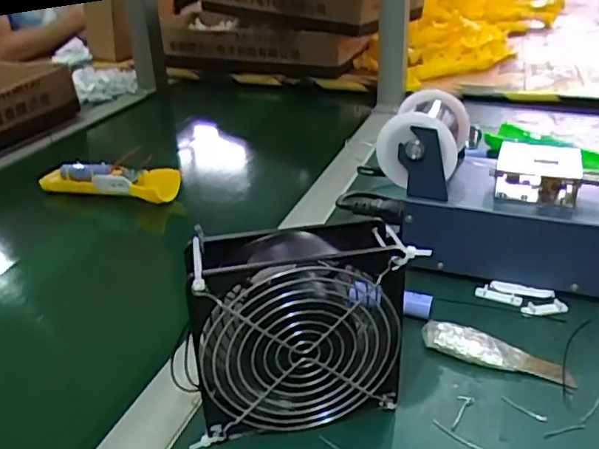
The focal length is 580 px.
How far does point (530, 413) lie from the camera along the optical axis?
0.364 m

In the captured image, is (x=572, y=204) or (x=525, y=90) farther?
(x=525, y=90)

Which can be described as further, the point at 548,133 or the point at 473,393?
the point at 548,133

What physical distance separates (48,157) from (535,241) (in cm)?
70.1

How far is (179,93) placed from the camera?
119.8 cm

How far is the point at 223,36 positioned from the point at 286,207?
0.382 meters

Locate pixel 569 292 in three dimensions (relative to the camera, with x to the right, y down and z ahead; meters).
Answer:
(0.219, 0.056, 0.460)

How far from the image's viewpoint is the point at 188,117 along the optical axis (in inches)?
48.43

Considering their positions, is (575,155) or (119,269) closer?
(575,155)

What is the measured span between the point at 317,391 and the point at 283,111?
0.782 meters

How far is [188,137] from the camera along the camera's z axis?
1.273m

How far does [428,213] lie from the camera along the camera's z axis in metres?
0.477

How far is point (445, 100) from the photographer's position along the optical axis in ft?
1.652

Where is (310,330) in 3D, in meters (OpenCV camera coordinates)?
(0.006, 0.060, 0.330)

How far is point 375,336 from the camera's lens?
34.0 cm

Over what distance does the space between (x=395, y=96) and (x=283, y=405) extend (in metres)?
0.679

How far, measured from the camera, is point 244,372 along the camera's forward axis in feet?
1.097

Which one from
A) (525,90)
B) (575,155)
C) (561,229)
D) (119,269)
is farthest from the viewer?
(525,90)

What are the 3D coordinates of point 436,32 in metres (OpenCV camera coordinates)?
(0.273, -0.383, 1.143)

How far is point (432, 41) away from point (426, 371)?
3.020 ft

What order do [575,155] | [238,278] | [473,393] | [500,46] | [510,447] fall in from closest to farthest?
[238,278] → [510,447] → [473,393] → [575,155] → [500,46]

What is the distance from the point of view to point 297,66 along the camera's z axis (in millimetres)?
1040

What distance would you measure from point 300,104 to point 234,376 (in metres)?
0.796
